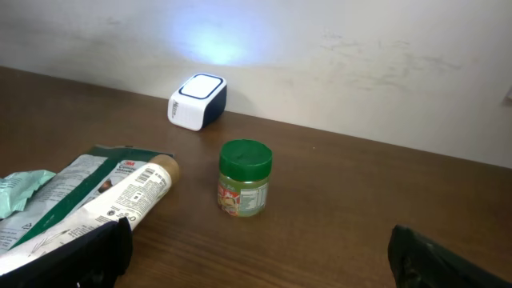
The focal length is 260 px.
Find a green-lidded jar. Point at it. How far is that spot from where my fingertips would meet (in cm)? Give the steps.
Where the fingertips would meet: pixel (253, 238), depth ~ 9.5 cm
Green-lidded jar: pixel (246, 155), depth ~ 31.7 cm
Forward = object depth - fingertip depth = 31.7 - 9.5 = 22.2 cm
Right of the fingertips ~ -0.9 cm
Down from the fingertips ~ -2.0 cm
Straight-line distance = sqrt(forward**2 + right**2 + down**2) = sqrt(22.2**2 + (-0.9)**2 + (-2.0)**2) = 22.3 cm
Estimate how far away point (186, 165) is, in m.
0.435
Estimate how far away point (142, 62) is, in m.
0.673
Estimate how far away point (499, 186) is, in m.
0.476
